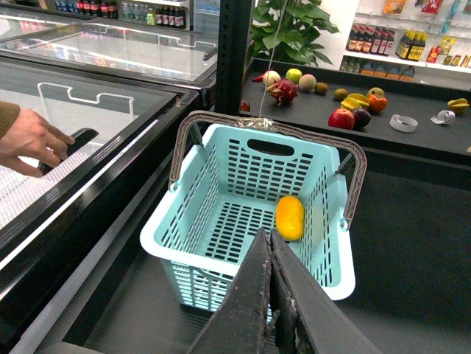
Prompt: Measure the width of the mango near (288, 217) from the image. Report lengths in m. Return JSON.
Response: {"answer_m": 0.063}

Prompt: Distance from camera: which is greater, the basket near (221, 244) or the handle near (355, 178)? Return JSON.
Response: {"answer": "basket"}

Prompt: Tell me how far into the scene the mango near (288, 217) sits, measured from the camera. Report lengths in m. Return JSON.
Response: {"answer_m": 0.647}

